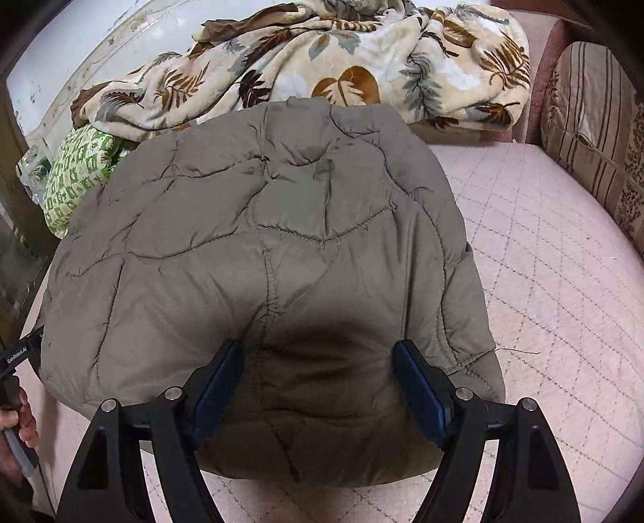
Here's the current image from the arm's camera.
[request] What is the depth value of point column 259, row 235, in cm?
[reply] About 12.2 centimeters.
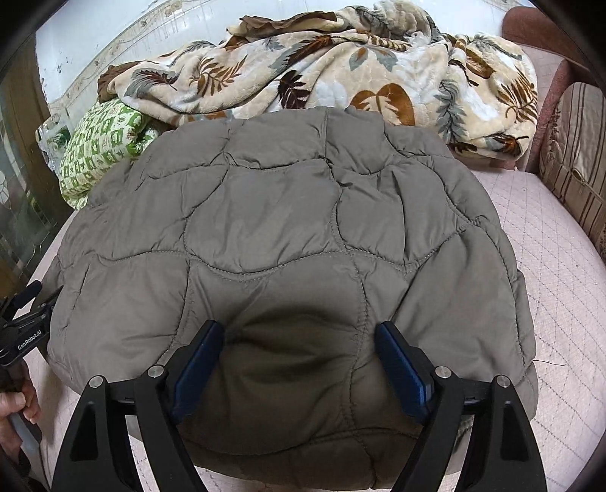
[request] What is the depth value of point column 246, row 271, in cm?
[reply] About 12.7 centimeters.
